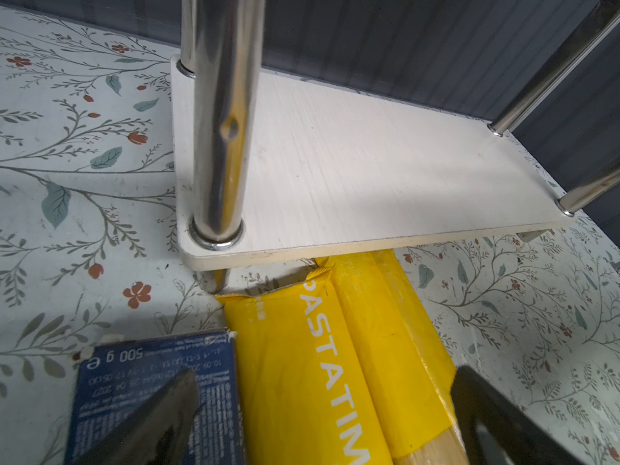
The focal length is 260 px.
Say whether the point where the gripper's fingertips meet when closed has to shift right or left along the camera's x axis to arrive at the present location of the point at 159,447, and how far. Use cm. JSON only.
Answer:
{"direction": "left", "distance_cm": 5.0}

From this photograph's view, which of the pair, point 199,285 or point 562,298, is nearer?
point 199,285

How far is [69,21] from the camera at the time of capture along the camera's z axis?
314 millimetres

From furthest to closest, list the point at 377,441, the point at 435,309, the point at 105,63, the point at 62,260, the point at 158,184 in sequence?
the point at 105,63
the point at 435,309
the point at 158,184
the point at 62,260
the point at 377,441

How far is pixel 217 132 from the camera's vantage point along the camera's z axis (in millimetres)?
97

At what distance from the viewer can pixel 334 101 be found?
0.939ft

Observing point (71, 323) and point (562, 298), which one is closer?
point (71, 323)

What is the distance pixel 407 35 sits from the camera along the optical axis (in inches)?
18.52

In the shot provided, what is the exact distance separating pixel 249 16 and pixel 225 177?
5.8 centimetres

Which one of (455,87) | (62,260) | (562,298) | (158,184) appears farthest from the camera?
(455,87)

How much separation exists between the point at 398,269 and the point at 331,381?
112 millimetres

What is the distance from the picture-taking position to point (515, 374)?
0.812ft

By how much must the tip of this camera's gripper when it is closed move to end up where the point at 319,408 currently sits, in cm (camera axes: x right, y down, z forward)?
(0.0, 4.7, 5.9)

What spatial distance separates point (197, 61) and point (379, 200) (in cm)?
16.7

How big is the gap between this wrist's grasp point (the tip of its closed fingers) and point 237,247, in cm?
8.7

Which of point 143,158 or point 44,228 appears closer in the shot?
point 44,228

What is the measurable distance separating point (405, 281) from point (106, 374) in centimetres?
20.8

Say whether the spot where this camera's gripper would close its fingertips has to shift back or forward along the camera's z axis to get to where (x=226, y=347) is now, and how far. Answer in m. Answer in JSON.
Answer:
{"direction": "forward", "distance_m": 0.058}

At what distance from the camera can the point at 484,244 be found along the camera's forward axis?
35.0 cm

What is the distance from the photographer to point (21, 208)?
0.191 meters

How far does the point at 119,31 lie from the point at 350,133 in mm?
318

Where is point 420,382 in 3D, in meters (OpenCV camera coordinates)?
(0.081, 0.102, 0.185)

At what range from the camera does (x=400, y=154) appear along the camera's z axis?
0.273 metres

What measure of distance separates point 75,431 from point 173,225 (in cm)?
13.3

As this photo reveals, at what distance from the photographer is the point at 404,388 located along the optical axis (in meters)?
0.180

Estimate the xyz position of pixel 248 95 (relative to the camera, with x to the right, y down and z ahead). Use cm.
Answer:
(-2.1, -4.4, 9.0)

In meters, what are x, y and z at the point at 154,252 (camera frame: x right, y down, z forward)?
(-0.116, 0.014, 0.203)
